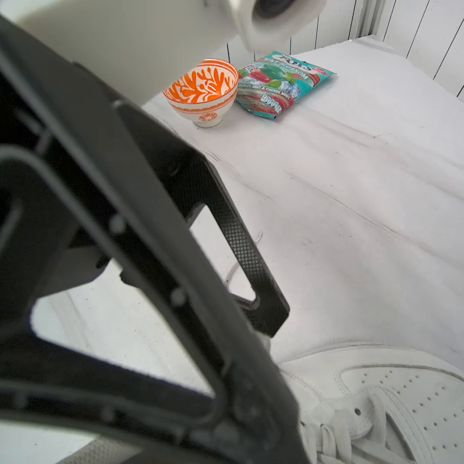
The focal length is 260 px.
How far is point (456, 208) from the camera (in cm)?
31.2
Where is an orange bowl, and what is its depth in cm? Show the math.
Location: (199, 86)
Endpoints: (180, 115), (238, 72)
Size in the image = √((238 - 180)² + (115 - 72)²) = 72 px
Real size ≈ 10.9 cm
Depth = focal length · real size / size in the image = 260 · 10.9 / 72 = 39.4 cm
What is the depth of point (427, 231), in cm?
29.8
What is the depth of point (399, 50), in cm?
50.9
